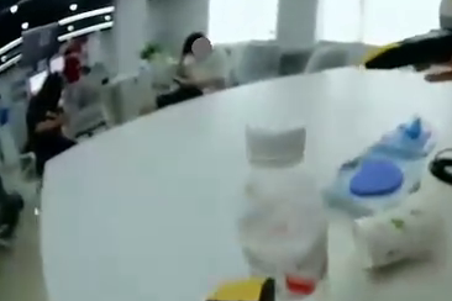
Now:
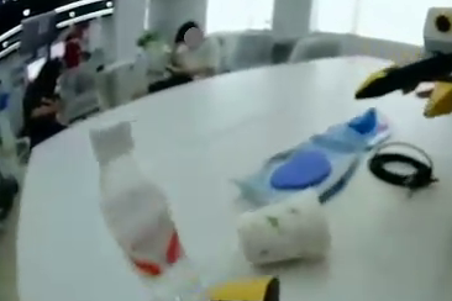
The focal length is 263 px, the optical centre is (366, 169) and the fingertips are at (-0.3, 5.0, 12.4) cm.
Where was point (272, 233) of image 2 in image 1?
[397, 235]
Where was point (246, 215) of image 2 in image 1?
[363, 220]
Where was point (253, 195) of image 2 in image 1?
[341, 203]
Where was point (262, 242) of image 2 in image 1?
[388, 244]
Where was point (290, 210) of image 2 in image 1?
[410, 212]
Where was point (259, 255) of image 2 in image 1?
[386, 257]
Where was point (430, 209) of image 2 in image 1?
out of view
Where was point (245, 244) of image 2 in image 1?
[370, 247]
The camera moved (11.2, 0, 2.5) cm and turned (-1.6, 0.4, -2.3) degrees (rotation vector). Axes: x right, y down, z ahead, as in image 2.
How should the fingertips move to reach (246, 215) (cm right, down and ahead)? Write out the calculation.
In image 1: (363, 220)
Lens distortion: too large to triangulate
Depth ≈ 23.2 cm
Right of the camera ≈ -11.6 cm
Down from the camera ≈ 4.4 cm
From the fingertips = (right, down, depth) - fingertips = (-11.6, 4.4, 23.2) - (-0.3, 5.0, 12.4) = (-11.3, -0.6, 10.8) cm
Between the fingers? no
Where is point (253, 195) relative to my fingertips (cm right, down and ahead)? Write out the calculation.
In image 1: (341, 203)
Lens distortion: too large to triangulate
Depth ≈ 31.6 cm
Right of the camera ≈ -14.5 cm
Down from the camera ≈ 3.3 cm
From the fingertips = (right, down, depth) - fingertips = (-14.5, 3.3, 31.6) - (-0.3, 5.0, 12.4) = (-14.2, -1.7, 19.2) cm
Between the fingers? no
